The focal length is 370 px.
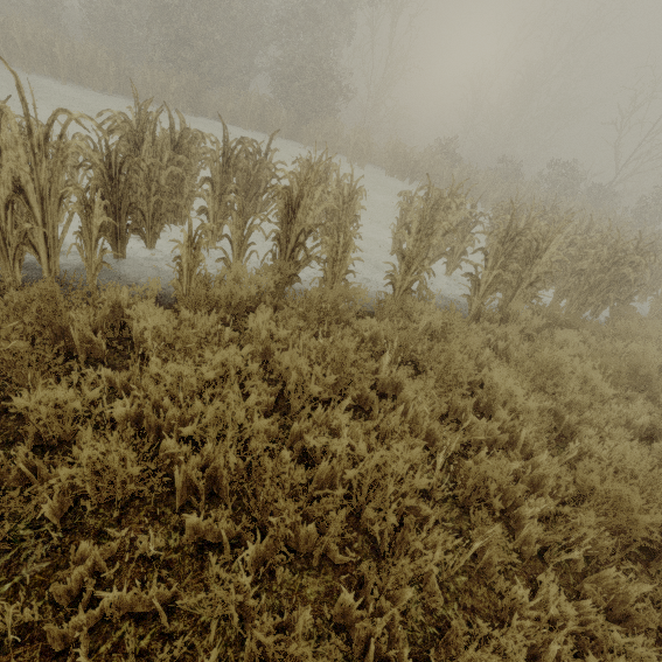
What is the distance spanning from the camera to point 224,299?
4.39 meters

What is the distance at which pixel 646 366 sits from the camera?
5657 millimetres

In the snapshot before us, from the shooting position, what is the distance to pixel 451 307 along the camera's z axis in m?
5.16

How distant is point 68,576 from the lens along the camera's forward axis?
2.01 m

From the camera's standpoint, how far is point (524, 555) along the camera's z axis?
2.99m

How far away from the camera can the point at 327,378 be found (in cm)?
353

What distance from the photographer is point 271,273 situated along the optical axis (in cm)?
493

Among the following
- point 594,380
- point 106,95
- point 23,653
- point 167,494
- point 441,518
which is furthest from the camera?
point 106,95

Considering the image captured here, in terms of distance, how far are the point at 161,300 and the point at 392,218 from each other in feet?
32.1

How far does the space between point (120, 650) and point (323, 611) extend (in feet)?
3.69

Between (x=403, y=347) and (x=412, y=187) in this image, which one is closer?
(x=403, y=347)

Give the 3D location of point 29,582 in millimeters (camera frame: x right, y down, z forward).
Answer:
(-1673, 1397, 2042)

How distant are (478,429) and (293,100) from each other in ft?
77.2

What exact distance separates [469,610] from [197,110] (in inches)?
890

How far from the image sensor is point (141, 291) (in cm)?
438

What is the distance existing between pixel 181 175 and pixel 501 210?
910 cm

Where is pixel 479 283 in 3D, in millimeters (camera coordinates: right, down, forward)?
(2587, -826, 6527)

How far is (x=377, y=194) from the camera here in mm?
15957

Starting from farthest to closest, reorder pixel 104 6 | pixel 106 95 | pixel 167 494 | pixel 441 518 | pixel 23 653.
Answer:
pixel 104 6 → pixel 106 95 → pixel 441 518 → pixel 167 494 → pixel 23 653

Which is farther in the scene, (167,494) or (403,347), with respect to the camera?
(403,347)

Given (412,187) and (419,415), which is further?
(412,187)

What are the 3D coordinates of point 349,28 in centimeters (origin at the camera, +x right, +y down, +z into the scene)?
(111, -1779, 2259)
